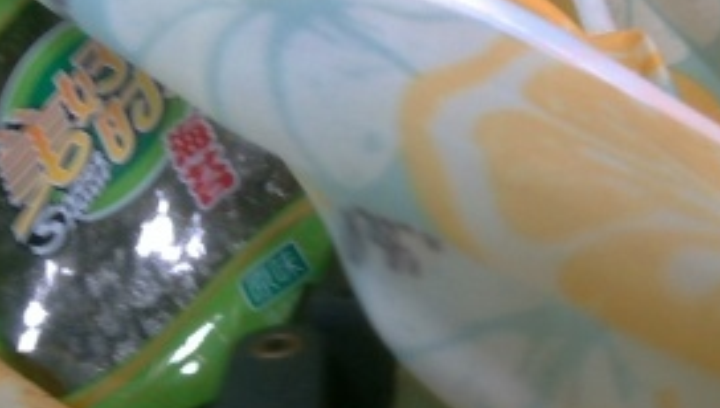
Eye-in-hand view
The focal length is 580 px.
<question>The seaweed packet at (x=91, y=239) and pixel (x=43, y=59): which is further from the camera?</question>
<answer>pixel (x=43, y=59)</answer>
